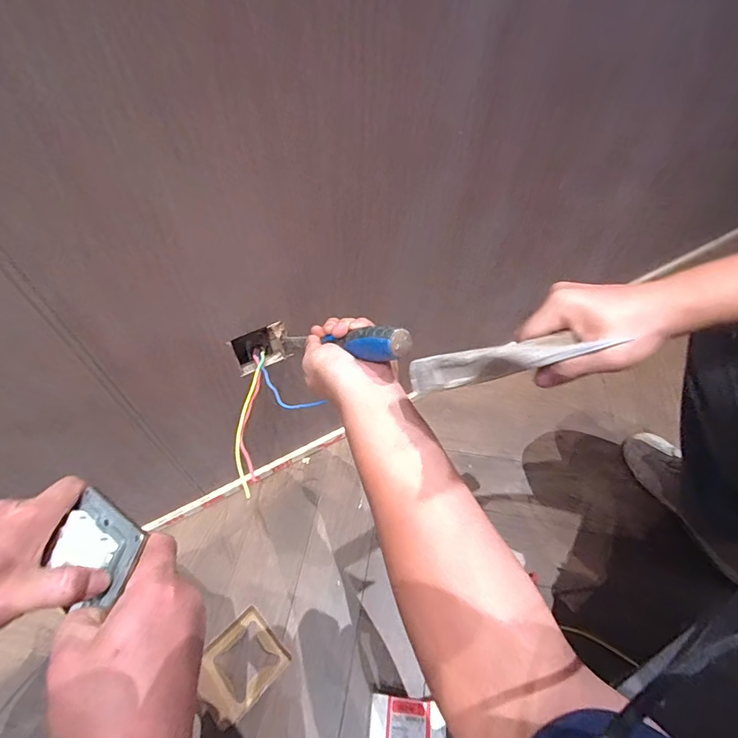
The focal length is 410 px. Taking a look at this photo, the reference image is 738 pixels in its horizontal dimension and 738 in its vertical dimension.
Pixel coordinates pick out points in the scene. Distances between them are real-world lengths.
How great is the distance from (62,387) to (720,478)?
829 mm

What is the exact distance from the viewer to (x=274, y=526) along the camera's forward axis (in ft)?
2.313

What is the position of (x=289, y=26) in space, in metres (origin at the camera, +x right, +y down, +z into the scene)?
(-0.062, -0.268, 0.320)

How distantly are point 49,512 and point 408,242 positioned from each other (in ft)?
1.565

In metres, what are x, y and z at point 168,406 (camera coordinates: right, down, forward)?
(-0.254, 0.047, 0.519)

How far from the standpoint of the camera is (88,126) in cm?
29.4

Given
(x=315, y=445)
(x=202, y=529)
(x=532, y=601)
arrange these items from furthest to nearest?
(x=315, y=445) > (x=202, y=529) > (x=532, y=601)

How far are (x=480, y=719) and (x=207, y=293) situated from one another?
42.8 cm

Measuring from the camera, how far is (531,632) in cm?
27.3

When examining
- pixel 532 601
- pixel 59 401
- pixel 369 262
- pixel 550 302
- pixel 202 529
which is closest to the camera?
pixel 532 601

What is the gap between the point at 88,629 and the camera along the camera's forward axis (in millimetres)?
257

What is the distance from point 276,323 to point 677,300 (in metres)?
0.409

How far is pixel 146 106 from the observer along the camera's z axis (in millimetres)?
304

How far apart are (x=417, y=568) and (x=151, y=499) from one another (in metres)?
0.509

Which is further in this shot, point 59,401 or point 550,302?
point 59,401

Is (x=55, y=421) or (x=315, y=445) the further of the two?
(x=315, y=445)

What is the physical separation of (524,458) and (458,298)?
328 millimetres

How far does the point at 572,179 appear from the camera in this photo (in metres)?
0.684

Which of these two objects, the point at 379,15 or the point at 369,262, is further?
the point at 369,262

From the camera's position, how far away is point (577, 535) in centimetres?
69.6

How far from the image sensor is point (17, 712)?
57.0cm

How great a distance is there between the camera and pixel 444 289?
672 mm

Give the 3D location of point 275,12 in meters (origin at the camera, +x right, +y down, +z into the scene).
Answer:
(-0.071, -0.269, 0.309)
